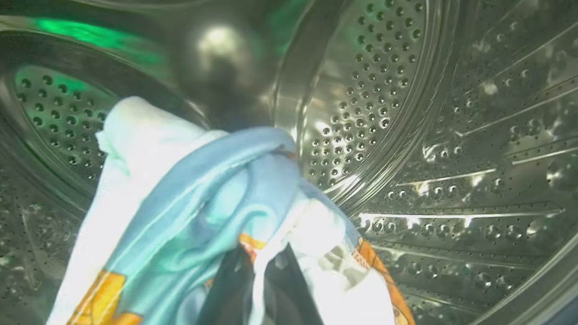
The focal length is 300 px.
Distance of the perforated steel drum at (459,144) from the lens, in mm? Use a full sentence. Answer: Relative to the camera, the perforated steel drum at (459,144) sits at a depth of 342 mm.
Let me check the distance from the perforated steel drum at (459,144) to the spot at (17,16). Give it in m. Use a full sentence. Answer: The real-world distance between the perforated steel drum at (459,144) and the spot at (17,16) is approximately 0.451 m.
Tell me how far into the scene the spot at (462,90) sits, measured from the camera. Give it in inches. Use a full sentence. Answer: The spot at (462,90) lies at roughly 13.8 in from the camera.
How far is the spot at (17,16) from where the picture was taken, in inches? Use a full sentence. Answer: The camera sees the spot at (17,16) at a depth of 10.4 in.
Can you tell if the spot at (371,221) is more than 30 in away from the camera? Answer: no
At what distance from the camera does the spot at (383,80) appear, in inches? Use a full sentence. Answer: From where the picture was taken, the spot at (383,80) is about 14.1 in away.
